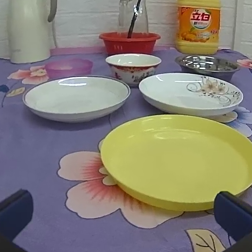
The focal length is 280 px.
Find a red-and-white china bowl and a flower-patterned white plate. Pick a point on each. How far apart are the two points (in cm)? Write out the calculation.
Red-and-white china bowl: pixel (133, 67), depth ≈ 51.5 cm
Flower-patterned white plate: pixel (190, 94), depth ≈ 50.6 cm
Difference across the image ≈ 11.5 cm
Depth difference = 51.5 - 50.6 = 0.9 cm
Total distance = √(difference across the image² + depth difference²) = √(11.5² + 0.9²) = 11.5 cm
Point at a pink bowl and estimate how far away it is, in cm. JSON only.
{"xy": [68, 67], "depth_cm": 56.4}
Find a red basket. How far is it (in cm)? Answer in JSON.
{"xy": [129, 41], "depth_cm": 74.8}
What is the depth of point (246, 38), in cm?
99.1
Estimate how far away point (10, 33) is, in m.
0.750
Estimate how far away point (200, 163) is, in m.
0.315
